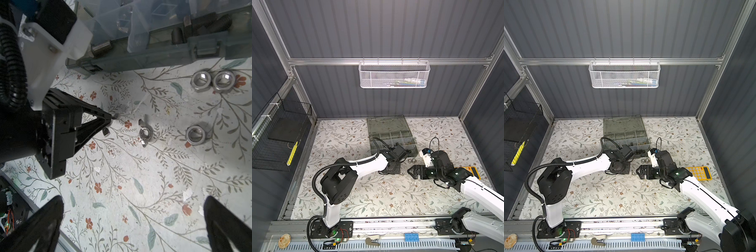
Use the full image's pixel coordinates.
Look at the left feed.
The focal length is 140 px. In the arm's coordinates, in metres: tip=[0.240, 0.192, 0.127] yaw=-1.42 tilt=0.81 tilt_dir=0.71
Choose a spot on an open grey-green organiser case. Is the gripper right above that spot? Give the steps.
Open grey-green organiser case: pixel (179, 53)
Going straight down, the gripper lands at: (174, 176)
Gap right in the picture ~ 0.026 m
Gap up in the picture ~ 0.141 m
Picture right, in the arm's axes = (cos(yaw), sin(yaw)) = (cos(-1.42), sin(-1.42)) = (0.150, -0.989)
Picture up, in the arm's axes = (-sin(yaw), cos(yaw)) = (0.989, 0.150)
Move = gap right * picture right + gap up * picture up = 0.026 * (0.150, -0.989) + 0.141 * (0.989, 0.150) = (0.143, -0.005) m
New position = tip + move = (0.240, 0.192) + (0.143, -0.005) = (0.383, 0.187) m
Distance to move = sqrt(0.143**2 + (-0.005)**2) = 0.143 m
Lined up (within 0.02 m)? 0.143 >= 0.02, so no
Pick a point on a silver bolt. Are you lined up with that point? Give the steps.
Silver bolt: pixel (102, 46)
Going straight down, the gripper lands at: (174, 176)
Gap right in the picture ~ -0.119 m
Gap up in the picture ~ 0.219 m
Picture right, in the arm's axes = (cos(yaw), sin(yaw)) = (cos(-1.42), sin(-1.42)) = (0.150, -0.989)
Picture up, in the arm's axes = (-sin(yaw), cos(yaw)) = (0.989, 0.150)
Move = gap right * picture right + gap up * picture up = -0.119 * (0.150, -0.989) + 0.219 * (0.989, 0.150) = (0.199, 0.151) m
New position = tip + move = (0.240, 0.192) + (0.199, 0.151) = (0.439, 0.343) m
Distance to move = sqrt(0.199**2 + 0.151**2) = 0.250 m
Lined up (within 0.02 m)? 0.250 >= 0.02, so no
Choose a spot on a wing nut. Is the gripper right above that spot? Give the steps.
Wing nut: pixel (144, 131)
Going straight down, the gripper lands at: (174, 176)
Gap right in the picture ~ -0.042 m
Gap up in the picture ~ 0.061 m
Picture right, in the arm's axes = (cos(yaw), sin(yaw)) = (cos(-1.42), sin(-1.42)) = (0.150, -0.989)
Picture up, in the arm's axes = (-sin(yaw), cos(yaw)) = (0.989, 0.150)
Move = gap right * picture right + gap up * picture up = -0.042 * (0.150, -0.989) + 0.061 * (0.989, 0.150) = (0.054, 0.051) m
New position = tip + move = (0.240, 0.192) + (0.054, 0.051) = (0.294, 0.243) m
Distance to move = sqrt(0.054**2 + 0.051**2) = 0.074 m
Lined up (within 0.02 m)? 0.074 >= 0.02, so no
